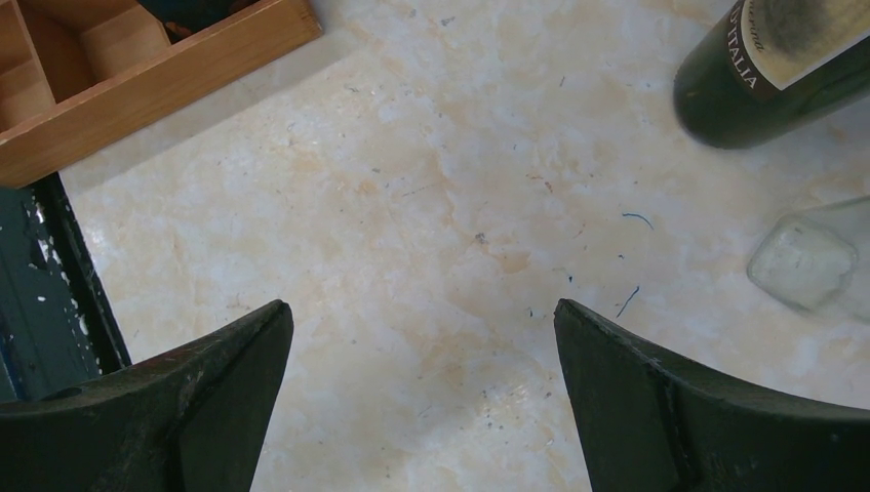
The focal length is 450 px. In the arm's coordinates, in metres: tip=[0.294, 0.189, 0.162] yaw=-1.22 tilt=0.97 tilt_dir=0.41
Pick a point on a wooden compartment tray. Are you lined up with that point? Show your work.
Wooden compartment tray: at (131, 79)
Spot straight below the gripper: (444, 301)
Gap right in the image ≈ -0.196 m
Gap up in the image ≈ 0.139 m
Image right, in the arm's axes = (cos(yaw), sin(yaw)) = (cos(-1.22), sin(-1.22)) = (0.344, -0.939)
Image up, in the arm's axes = (-sin(yaw), cos(yaw)) = (0.939, 0.344)
Move = gap right × image right + gap up × image up = -0.196 × (0.344, -0.939) + 0.139 × (0.939, 0.344) = (0.063, 0.232) m
New position = tip + move = (0.294, 0.189) + (0.063, 0.232) = (0.357, 0.421) m
Length of the move = √(0.063² + 0.232²) = 0.240 m
Lined up (within 0.02 m)? 0.240 ≥ 0.02, so no
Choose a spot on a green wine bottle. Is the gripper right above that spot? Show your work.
Green wine bottle: at (775, 71)
Spot straight below the gripper: (444, 301)
Gap right in the image ≈ 0.154 m
Gap up in the image ≈ 0.106 m
Image right, in the arm's axes = (cos(yaw), sin(yaw)) = (cos(-1.22), sin(-1.22)) = (0.344, -0.939)
Image up, in the arm's axes = (-sin(yaw), cos(yaw)) = (0.939, 0.344)
Move = gap right × image right + gap up × image up = 0.154 × (0.344, -0.939) + 0.106 × (0.939, 0.344) = (0.153, -0.108) m
New position = tip + move = (0.294, 0.189) + (0.153, -0.108) = (0.447, 0.081) m
Length of the move = √(0.153² + (-0.108)²) = 0.187 m
Lined up (within 0.02 m)? 0.187 ≥ 0.02, so no
